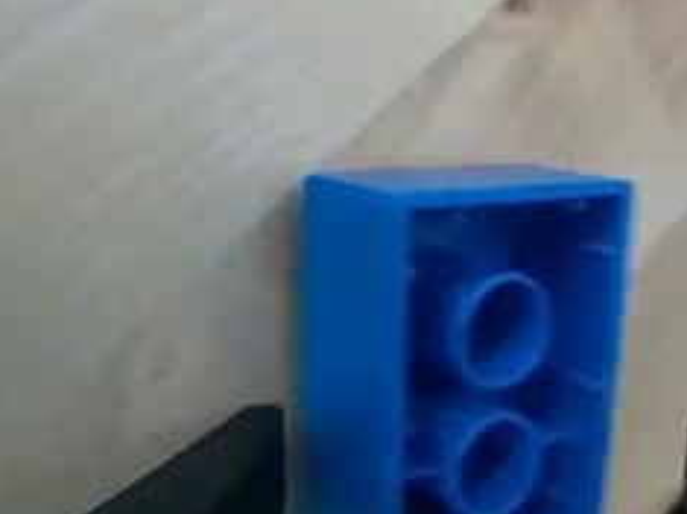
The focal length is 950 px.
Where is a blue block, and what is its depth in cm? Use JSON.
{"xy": [463, 284], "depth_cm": 9.8}
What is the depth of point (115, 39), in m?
0.10
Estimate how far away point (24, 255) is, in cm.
9.5
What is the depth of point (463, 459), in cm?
10.5
